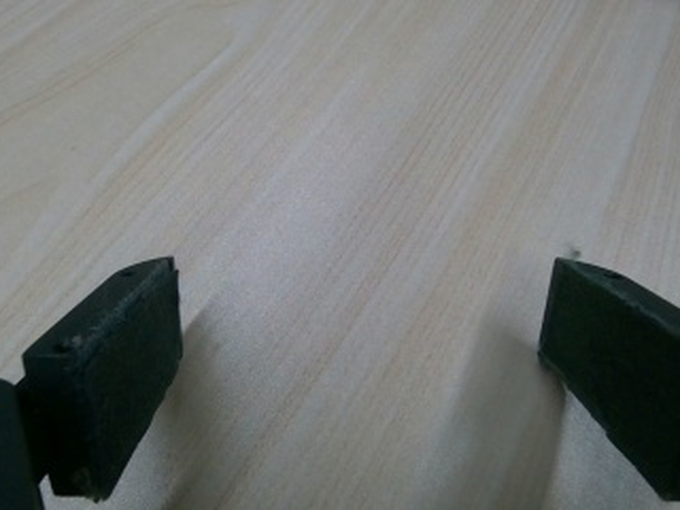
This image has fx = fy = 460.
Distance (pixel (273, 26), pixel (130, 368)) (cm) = 12.8
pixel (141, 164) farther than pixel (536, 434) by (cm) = 2.8
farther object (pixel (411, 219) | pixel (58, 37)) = pixel (58, 37)
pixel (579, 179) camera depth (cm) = 12.8
